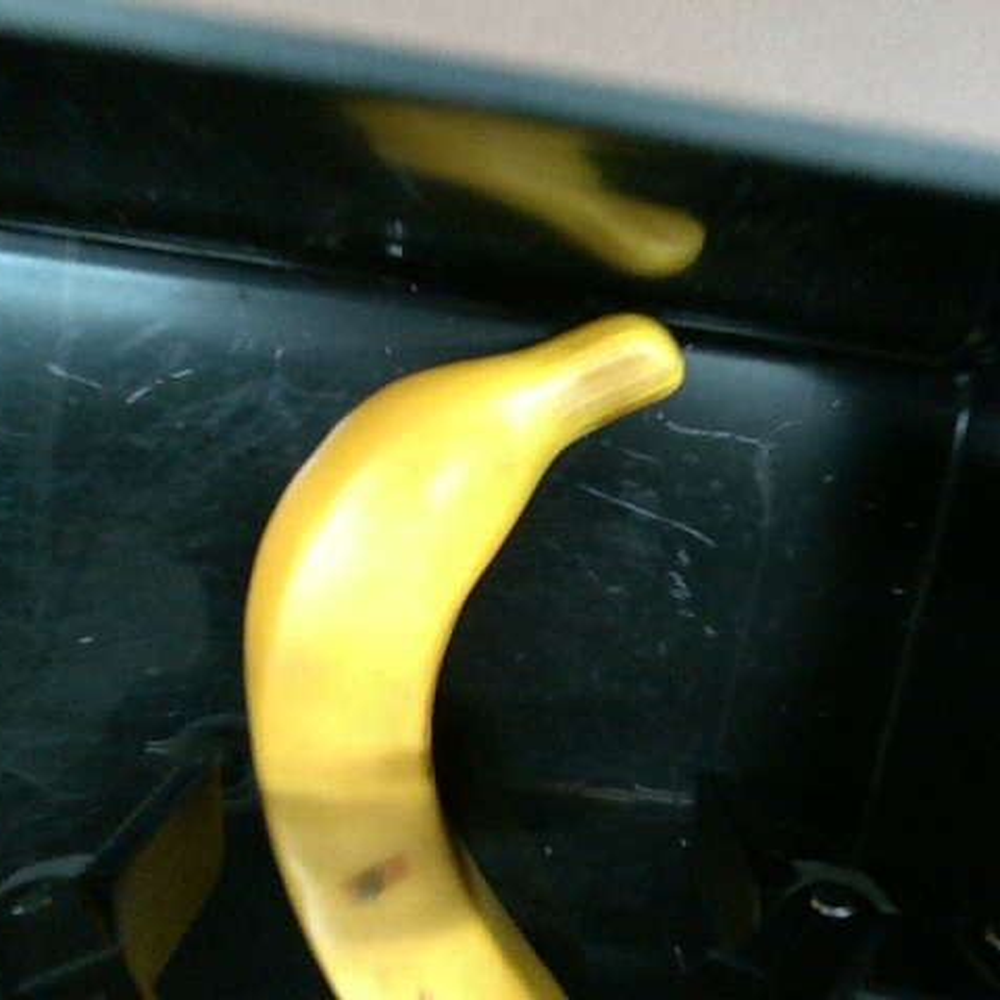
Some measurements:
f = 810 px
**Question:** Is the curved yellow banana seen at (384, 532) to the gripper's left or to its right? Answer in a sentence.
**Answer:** I'd say left.

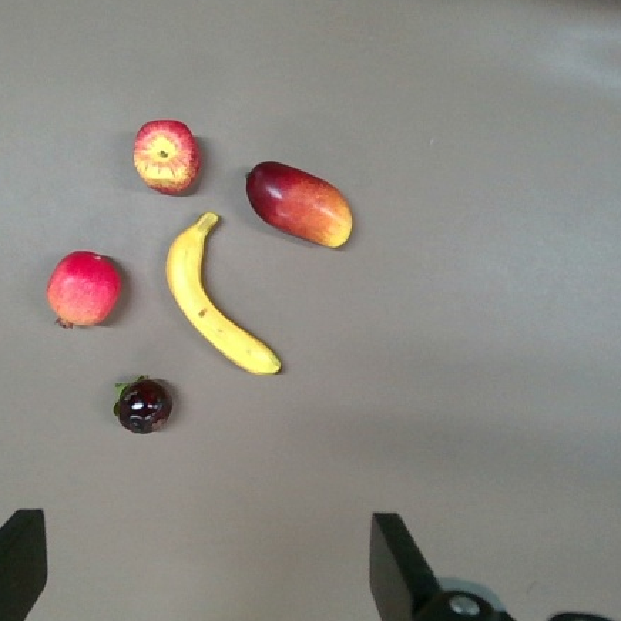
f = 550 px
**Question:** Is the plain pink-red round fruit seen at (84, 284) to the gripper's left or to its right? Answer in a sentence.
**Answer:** I'd say left.

